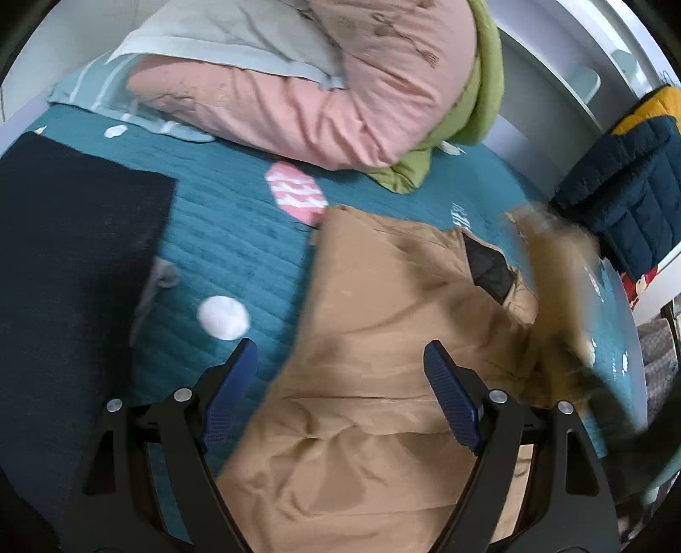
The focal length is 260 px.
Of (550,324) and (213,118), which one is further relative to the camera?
(213,118)

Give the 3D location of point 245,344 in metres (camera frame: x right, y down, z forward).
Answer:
(-0.040, 0.029, 0.101)

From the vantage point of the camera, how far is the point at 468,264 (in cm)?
31.6

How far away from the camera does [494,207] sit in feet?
1.620

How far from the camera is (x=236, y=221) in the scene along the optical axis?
0.248 metres

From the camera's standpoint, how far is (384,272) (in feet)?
0.768

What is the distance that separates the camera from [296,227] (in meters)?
0.271

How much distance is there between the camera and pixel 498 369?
20.8 centimetres

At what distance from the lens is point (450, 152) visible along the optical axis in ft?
1.842

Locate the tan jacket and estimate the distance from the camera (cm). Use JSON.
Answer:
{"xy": [384, 383], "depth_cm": 17.2}

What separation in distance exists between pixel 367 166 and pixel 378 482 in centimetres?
31.0

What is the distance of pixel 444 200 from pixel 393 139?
0.194 metres

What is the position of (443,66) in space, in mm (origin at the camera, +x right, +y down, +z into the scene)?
(117, -237, 209)

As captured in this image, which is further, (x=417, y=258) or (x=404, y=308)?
(x=417, y=258)

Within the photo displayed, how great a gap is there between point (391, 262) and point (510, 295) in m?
0.214

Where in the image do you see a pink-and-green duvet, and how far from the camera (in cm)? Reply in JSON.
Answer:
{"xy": [340, 106], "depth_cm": 24.8}

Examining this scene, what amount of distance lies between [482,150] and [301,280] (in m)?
0.810

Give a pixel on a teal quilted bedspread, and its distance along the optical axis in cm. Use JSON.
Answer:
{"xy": [238, 238], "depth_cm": 24.0}

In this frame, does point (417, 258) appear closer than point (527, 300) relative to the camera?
Yes

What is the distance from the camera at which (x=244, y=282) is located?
220mm
